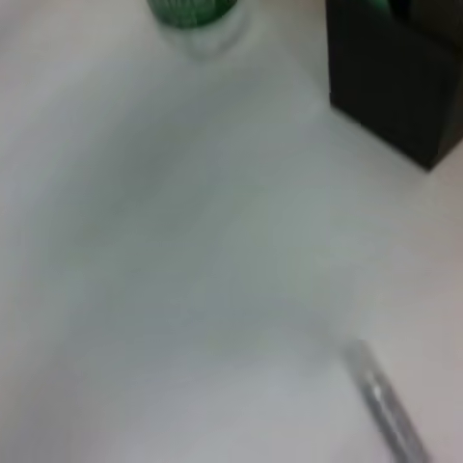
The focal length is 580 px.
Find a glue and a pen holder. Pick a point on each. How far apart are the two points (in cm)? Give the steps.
Glue: pixel (390, 409), depth ~ 28.6 cm
Pen holder: pixel (409, 78), depth ~ 26.2 cm
Gap across the image ~ 15.4 cm
Depth gap = 28.6 - 26.2 = 2.4 cm
Total distance = sqrt(gap across the image**2 + depth gap**2) = sqrt(15.4**2 + 2.4**2) = 15.6 cm
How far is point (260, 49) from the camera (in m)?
0.373
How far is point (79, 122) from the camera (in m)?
0.385
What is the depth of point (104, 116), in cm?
38.3
